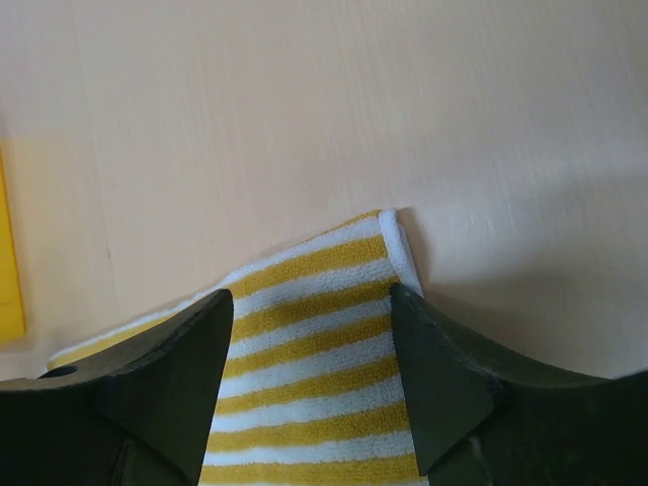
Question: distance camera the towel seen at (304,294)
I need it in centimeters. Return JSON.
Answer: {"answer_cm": 16.3}

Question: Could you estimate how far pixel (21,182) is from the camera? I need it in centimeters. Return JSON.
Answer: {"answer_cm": 37.0}

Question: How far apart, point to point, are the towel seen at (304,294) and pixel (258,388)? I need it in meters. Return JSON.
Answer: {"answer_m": 0.051}

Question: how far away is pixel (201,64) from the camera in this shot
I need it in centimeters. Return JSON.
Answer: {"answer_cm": 21.4}

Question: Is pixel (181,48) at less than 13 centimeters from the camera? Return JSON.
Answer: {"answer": false}

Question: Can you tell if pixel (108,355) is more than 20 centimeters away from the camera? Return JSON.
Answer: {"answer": false}

